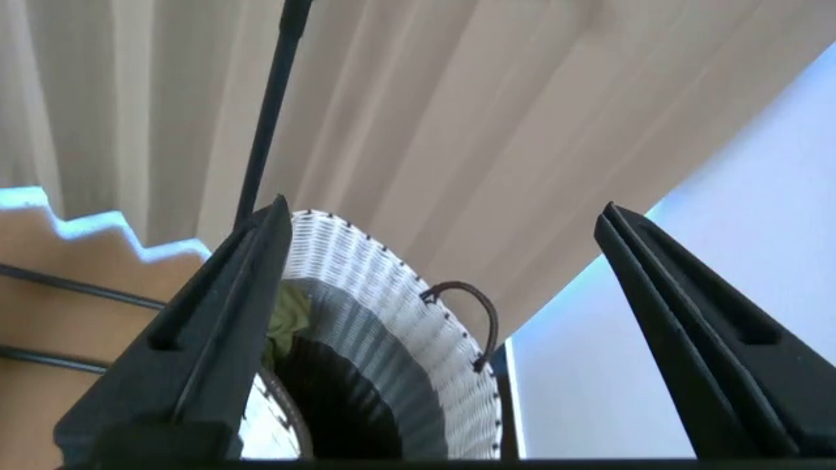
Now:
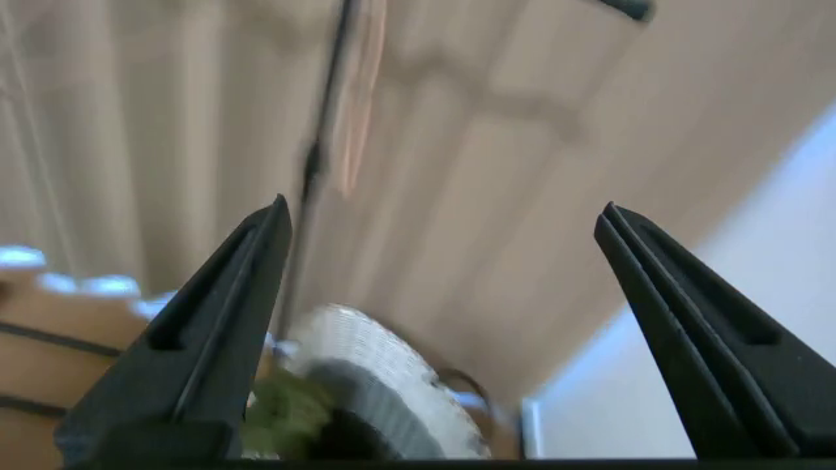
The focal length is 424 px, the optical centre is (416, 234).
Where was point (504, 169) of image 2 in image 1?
[514, 61]
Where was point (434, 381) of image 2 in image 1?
[425, 295]
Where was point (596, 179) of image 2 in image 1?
[610, 84]
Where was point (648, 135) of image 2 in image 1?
[677, 30]
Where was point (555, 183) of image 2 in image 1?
[566, 86]
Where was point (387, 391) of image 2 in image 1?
[364, 313]
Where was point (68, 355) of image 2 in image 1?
out of view
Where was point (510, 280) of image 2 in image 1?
[499, 203]
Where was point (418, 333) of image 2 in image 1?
hidden
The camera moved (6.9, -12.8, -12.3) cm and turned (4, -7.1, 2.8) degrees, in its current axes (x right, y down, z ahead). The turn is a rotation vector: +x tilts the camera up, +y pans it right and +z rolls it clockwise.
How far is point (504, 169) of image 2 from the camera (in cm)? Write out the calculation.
Same point in image 1: (514, 61)
Lens distortion: small
Without the rotation = (514, 61) rotated by (-4, 7.1, -2.8) degrees = (560, 83)
Parallax in y = 83 − 169 = -86 px
Pixels from centre = 83 − 234 = -151 px
Depth = (focal length × move down − pixels from centre × move ahead) / parallax = (424 × (-12.8) − (-151) × (-12.3)) / (-86) = (-5427.2 − 1857.3) / (-86) = -7284.5 / (-86) = 84.7 cm
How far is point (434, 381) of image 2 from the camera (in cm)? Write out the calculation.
Same point in image 1: (425, 295)
Lens distortion: small
Without the rotation = (425, 295) rotated by (-4, 7.1, -2.8) degrees = (482, 325)
Parallax in y = 325 − 381 = -56 px
Pixels from centre = 325 − 234 = 91 px
Depth = (focal length × move down − pixels from centre × move ahead) / parallax = (424 × (-12.8) − 91 × (-12.3)) / (-56) = (-5427.2 − (-1119.3)) / (-56) = -4307.9 / (-56) = 76.9 cm
